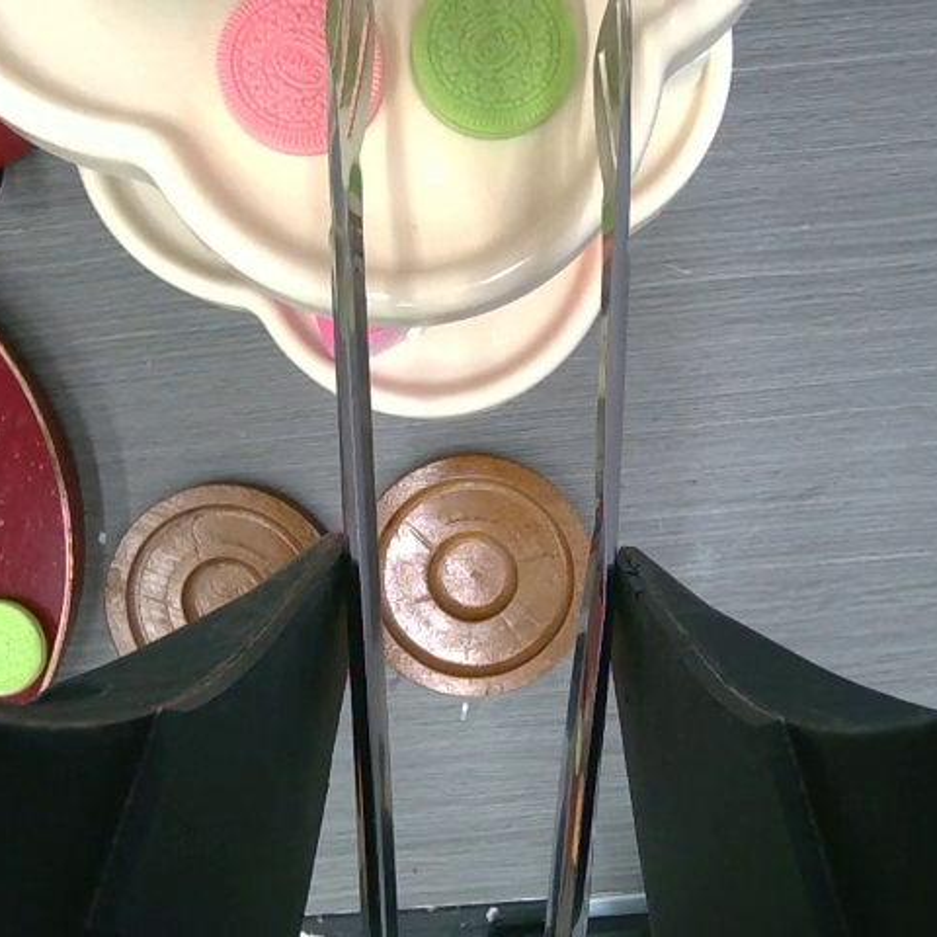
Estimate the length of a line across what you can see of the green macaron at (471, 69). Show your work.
True size ≈ 4.3 cm
Edges: (412, 69), (574, 69)
Size in the image = 574 - 412 = 162 px
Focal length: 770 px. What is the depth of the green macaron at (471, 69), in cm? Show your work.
Depth = focal length · true size / size in the image = 770 · 4.3 / 162 = 20.4 cm
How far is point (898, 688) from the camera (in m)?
0.35
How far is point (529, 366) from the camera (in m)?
0.33
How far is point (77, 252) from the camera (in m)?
0.34
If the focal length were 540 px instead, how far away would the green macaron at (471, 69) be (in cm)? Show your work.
Depth = focal length · true size / size in the image = 540 · 4.3 / 162 = 14.3 cm
